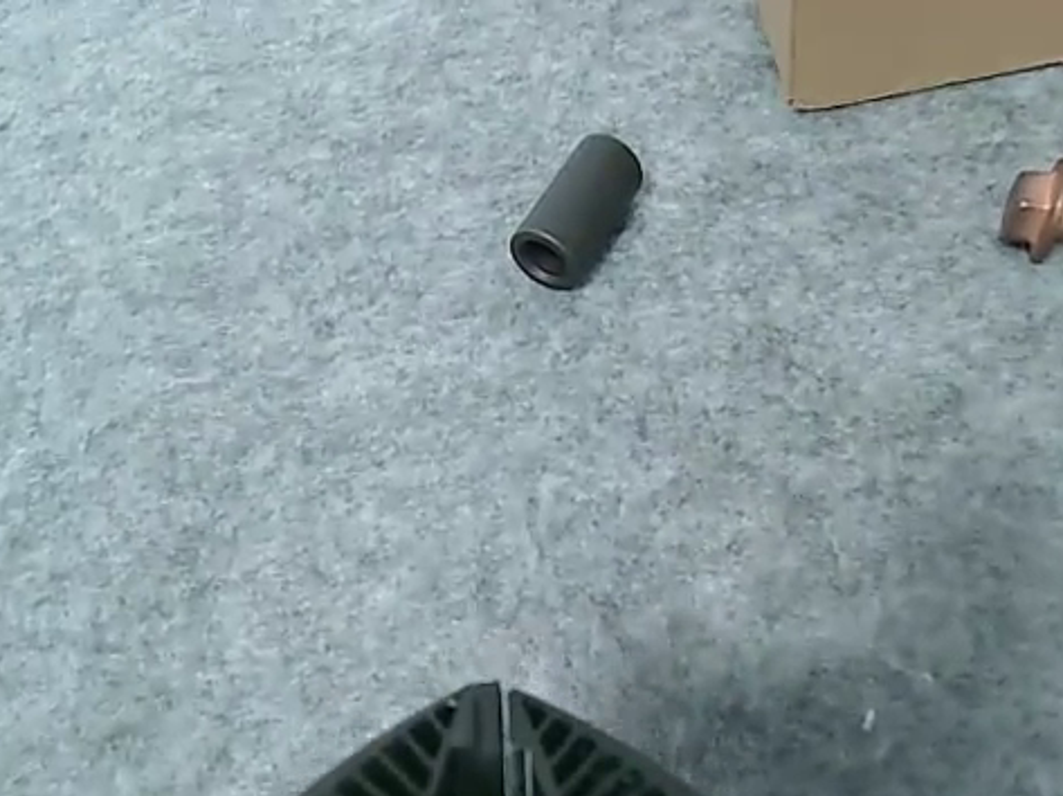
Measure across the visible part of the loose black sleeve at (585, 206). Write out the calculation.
Physical span ≈ 3.0 cm
Edges: (534, 279), (628, 147)
Span in the image = sqrt((628 - 534)^2 + (279 - 147)^2) = 162 px
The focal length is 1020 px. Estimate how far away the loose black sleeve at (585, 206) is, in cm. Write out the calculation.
Distance from the camera = focal length * physical span / span in the image = 1020 * 3.0 / 162 = 18.9 cm
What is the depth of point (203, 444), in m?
0.19
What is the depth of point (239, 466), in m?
0.18
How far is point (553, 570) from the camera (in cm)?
16.8
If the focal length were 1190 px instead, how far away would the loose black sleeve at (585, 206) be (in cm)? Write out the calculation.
Distance from the camera = focal length * physical span / span in the image = 1190 * 3.0 / 162 = 22.0 cm
